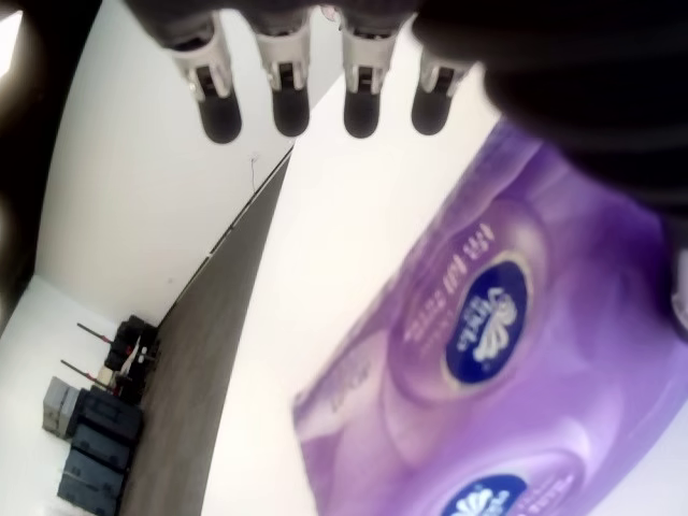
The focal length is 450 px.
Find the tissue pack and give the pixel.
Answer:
(483, 354)

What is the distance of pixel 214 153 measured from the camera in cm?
350.0
